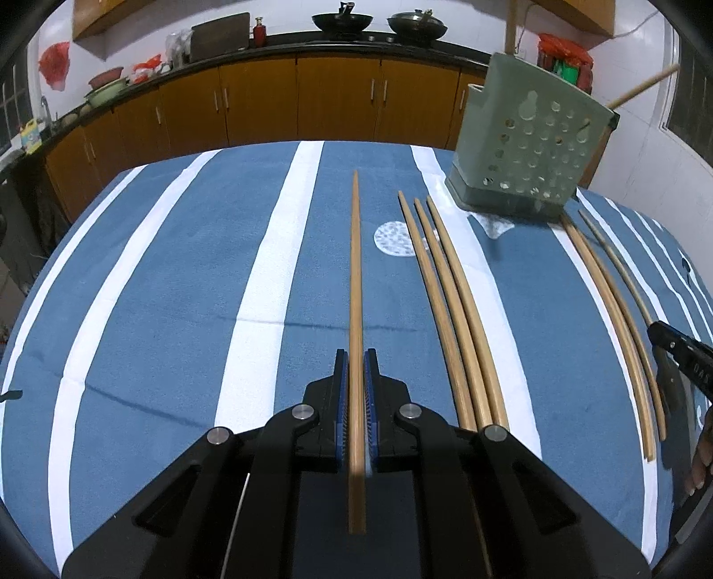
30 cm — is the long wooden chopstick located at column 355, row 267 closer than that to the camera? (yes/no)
yes
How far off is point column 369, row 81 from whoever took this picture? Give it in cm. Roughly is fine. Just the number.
100
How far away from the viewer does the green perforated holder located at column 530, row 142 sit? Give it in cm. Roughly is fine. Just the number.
17
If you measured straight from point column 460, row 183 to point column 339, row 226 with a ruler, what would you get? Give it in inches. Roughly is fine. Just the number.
5
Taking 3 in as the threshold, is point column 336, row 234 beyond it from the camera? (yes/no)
yes
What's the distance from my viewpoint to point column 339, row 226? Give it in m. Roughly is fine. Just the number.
0.20
